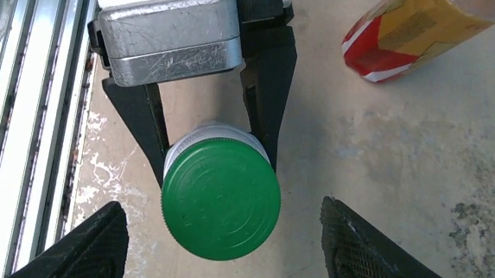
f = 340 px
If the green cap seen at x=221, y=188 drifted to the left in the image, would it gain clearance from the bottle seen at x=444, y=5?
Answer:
yes
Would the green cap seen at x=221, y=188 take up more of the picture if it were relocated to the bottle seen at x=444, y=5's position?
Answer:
no
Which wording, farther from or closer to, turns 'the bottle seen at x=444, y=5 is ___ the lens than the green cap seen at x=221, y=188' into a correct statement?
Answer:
farther from
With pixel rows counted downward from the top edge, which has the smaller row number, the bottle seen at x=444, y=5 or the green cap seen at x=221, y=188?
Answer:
the bottle
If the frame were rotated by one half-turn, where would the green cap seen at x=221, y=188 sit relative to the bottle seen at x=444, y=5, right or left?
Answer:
right
